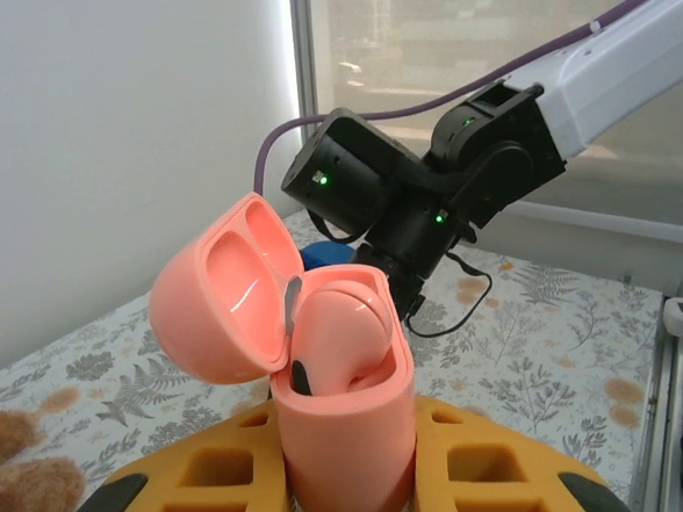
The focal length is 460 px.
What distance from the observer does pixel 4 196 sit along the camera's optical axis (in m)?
0.598

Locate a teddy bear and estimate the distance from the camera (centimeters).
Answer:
[12, 468], 39.2 centimeters

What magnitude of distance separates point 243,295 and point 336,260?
658 millimetres

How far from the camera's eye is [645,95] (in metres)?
0.278

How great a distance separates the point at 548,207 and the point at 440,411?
2.782 feet

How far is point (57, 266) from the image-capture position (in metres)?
0.674

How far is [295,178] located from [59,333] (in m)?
0.604

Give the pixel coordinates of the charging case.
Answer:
(347, 439)

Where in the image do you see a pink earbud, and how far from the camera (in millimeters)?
(342,329), 64 millimeters

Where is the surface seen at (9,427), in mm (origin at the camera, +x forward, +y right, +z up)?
(477, -348, -181)

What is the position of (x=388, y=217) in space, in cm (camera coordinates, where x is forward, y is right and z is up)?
(31.0, 3.2, 2.6)

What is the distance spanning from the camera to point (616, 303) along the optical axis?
0.661m

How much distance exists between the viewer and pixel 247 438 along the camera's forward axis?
7.4 cm

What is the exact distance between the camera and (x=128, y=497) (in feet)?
0.192

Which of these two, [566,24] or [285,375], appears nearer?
[285,375]

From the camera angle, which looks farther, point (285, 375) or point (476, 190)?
point (476, 190)

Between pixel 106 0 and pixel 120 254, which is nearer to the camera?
pixel 106 0

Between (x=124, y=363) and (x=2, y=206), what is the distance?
264mm

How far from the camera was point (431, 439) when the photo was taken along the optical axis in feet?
0.238

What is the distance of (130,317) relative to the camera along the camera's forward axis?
2.296ft
